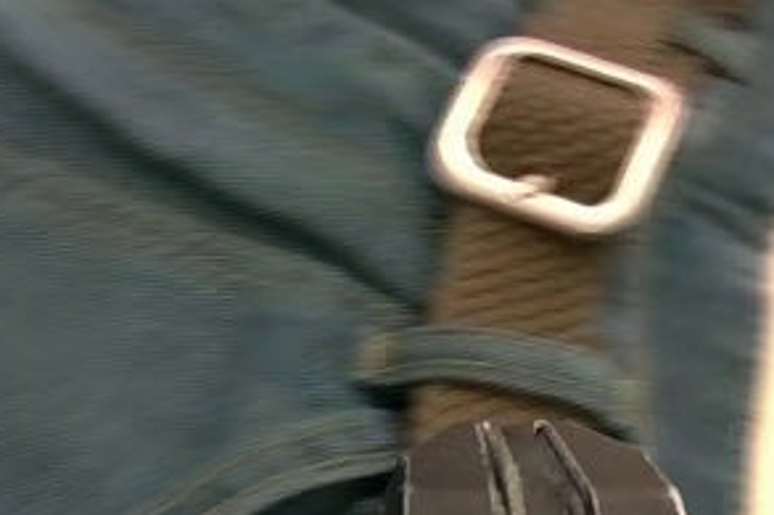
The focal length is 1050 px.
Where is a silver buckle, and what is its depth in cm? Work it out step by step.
Position in the image: (527, 196)
Edges: (449, 101), (662, 172)
Span in pixels = √((662 − 449)² + (172 − 101)²) = 225 px
Physical span ≈ 4.4 cm
Distance = focal length × physical span / span in pixels = 1050 × 4.4 / 225 = 20.5 cm
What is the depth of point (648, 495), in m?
0.073
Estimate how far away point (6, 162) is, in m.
0.187
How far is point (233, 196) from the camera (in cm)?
19.5
